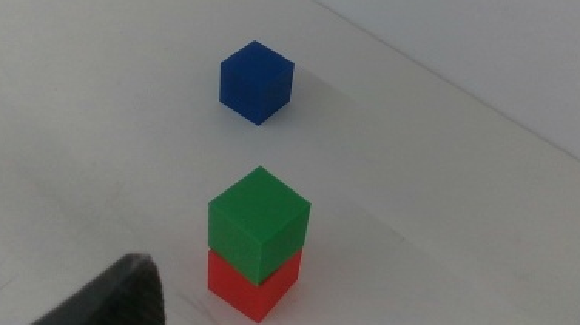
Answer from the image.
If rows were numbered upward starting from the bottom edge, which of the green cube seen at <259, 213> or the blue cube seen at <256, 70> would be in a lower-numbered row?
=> The green cube.
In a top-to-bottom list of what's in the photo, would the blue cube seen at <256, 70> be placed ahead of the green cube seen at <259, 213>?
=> Yes.
